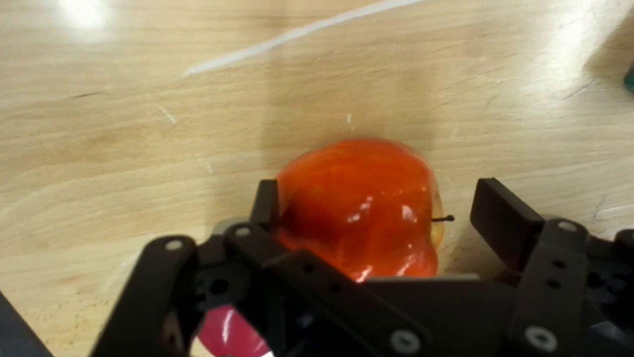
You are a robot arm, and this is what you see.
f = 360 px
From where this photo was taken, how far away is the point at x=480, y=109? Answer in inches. roughly 7.4 in
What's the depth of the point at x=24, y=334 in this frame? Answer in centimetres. roughly 25.7 cm
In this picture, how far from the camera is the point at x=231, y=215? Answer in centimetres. roughly 21.3 cm
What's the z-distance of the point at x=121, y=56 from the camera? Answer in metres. roughly 0.169 m
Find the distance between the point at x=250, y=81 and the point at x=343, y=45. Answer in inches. roughly 1.9 in
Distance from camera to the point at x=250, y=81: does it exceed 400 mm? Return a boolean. false
